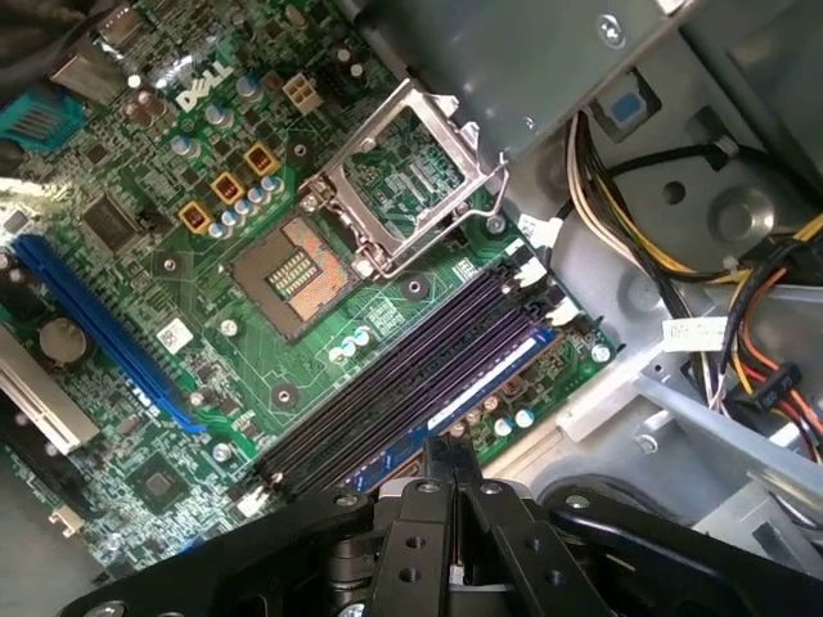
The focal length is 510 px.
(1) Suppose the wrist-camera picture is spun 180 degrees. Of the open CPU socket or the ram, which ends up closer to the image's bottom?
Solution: The open CPU socket
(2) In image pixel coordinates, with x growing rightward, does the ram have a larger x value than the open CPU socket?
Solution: Yes
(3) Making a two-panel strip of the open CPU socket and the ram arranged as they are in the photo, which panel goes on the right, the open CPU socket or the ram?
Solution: The ram
